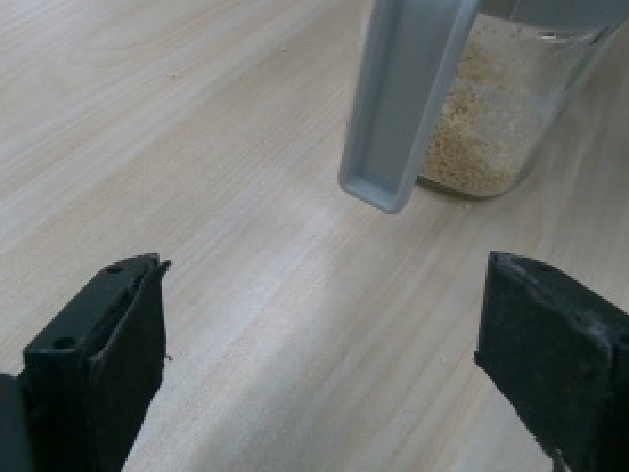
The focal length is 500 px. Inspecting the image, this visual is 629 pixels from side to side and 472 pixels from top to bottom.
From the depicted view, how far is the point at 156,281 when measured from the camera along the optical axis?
91 mm

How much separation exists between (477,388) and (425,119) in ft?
0.26

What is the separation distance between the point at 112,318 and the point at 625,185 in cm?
19.9

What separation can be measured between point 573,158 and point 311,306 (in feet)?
0.42

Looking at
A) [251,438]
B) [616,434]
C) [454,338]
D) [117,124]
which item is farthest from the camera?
[117,124]

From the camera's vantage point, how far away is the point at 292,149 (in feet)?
0.65

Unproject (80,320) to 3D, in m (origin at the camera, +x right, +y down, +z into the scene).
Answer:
(-0.034, 0.012, 0.070)

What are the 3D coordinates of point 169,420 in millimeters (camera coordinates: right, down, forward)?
(-40, 51, 132)

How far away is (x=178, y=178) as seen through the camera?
18.4 centimetres

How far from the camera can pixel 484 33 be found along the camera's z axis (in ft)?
0.45

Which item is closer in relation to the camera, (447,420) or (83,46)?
(447,420)

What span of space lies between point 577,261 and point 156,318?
147 millimetres

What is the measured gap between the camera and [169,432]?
0.429 ft

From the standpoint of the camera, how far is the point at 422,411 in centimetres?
14.0

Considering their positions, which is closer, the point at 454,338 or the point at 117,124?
the point at 454,338

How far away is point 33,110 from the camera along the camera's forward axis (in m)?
0.20

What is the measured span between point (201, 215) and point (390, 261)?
0.224ft

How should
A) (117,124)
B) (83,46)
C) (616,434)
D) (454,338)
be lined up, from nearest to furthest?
1. (616,434)
2. (454,338)
3. (117,124)
4. (83,46)

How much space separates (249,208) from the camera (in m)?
0.18

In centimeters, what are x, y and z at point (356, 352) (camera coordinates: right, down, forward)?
(1.2, 3.5, 14.9)

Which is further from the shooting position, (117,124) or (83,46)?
(83,46)

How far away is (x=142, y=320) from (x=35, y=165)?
133 mm

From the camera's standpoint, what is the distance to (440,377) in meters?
0.15
